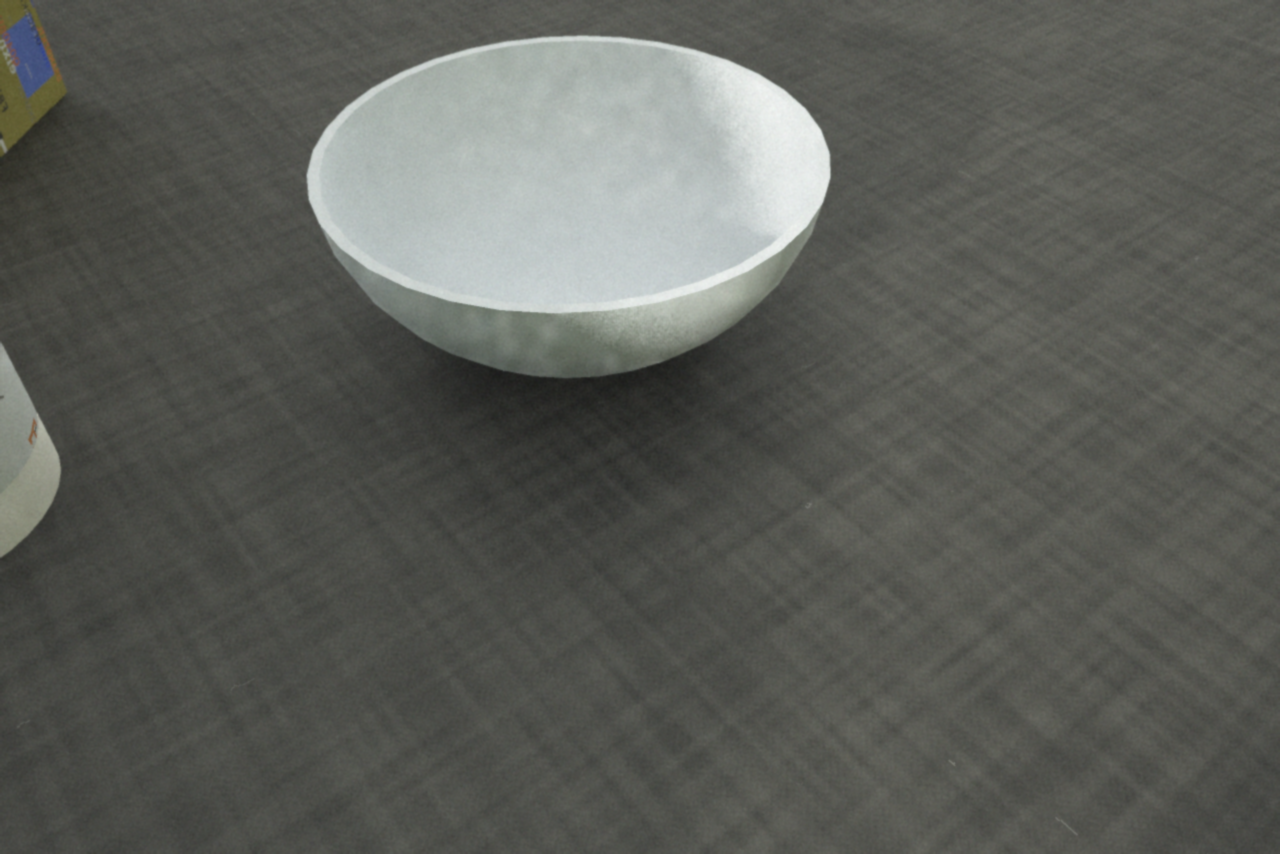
Q1. I need to know: is pixel column 610, row 252 nearer the camera than pixel column 1211, row 711 is?
[a] No
[b] Yes
A1. a

Q2. What's the camera depth reading for the bowl at column 570, row 200?
[a] 20 in
[b] 14 in
A2. b

Q3. What's the z-distance of pixel column 659, row 134 from the camera?
[a] 7 in
[b] 4 in
[c] 14 in
[d] 2 in
A3. c

